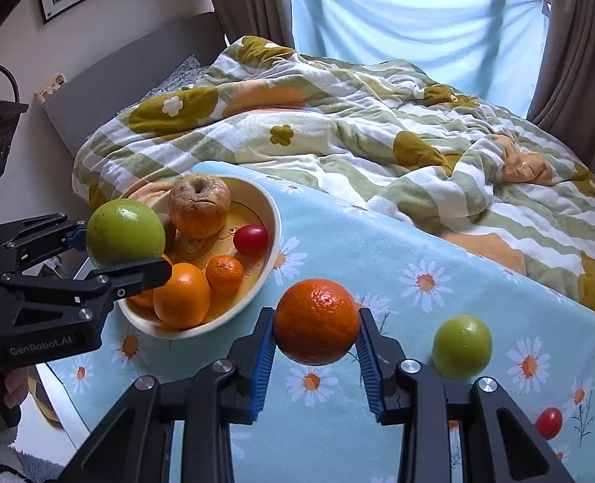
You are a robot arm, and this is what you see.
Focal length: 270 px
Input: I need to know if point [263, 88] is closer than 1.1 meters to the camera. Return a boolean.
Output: true
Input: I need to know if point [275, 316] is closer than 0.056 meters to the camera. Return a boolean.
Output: false
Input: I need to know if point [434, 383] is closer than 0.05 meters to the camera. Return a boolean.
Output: false
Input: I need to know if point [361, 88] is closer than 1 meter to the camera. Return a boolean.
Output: true
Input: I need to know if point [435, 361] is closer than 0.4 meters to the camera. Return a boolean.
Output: true
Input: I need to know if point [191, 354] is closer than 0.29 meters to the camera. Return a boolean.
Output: true
